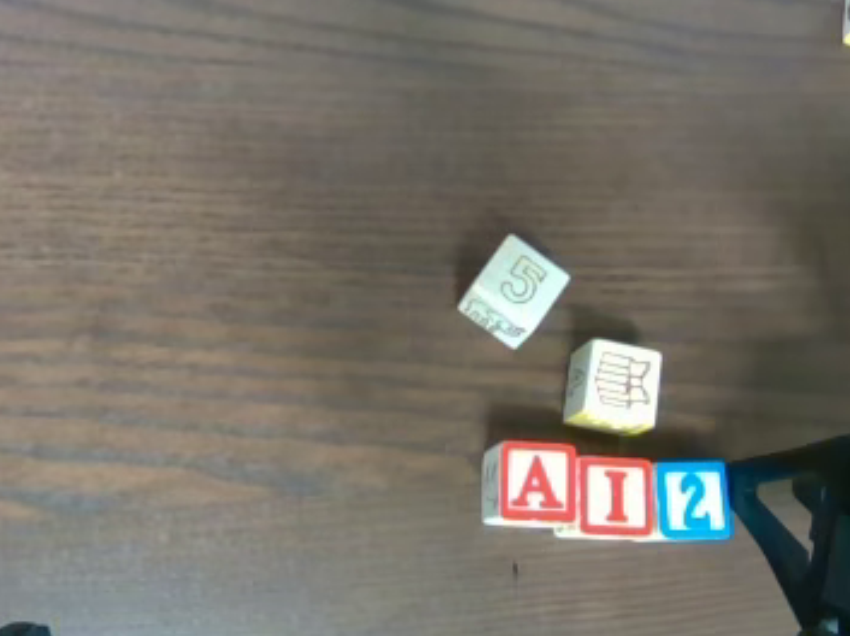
Input: the blue block broader than 0.6 in
Output: Yes
Input: For this image, determine the depth of the blue block.
Output: Somewhere near 11.8 in.
